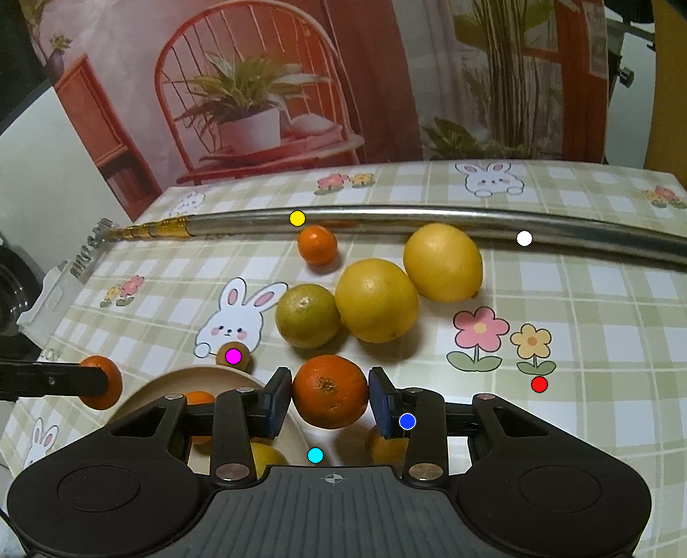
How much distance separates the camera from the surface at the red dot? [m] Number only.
0.193

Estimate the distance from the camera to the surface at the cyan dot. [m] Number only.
0.202

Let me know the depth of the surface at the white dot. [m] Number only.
0.278

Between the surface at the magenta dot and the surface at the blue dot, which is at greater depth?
surface at the magenta dot

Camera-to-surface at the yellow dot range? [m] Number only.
0.369

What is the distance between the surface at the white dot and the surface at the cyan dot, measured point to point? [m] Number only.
0.260

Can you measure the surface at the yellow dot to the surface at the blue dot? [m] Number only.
0.309

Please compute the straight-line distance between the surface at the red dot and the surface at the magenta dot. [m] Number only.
0.237

